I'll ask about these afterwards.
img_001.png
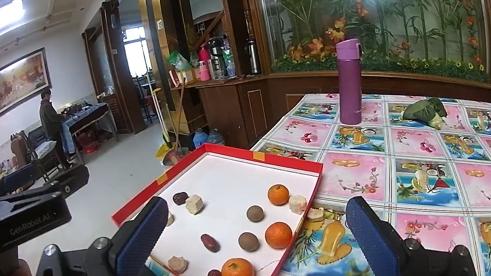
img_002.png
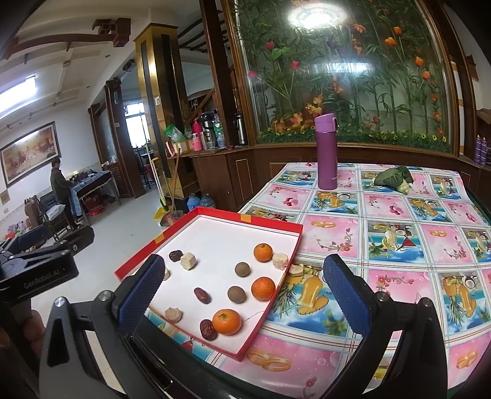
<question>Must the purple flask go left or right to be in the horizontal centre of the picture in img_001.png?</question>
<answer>Left</answer>
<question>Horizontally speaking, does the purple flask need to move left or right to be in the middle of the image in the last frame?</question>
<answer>Left</answer>
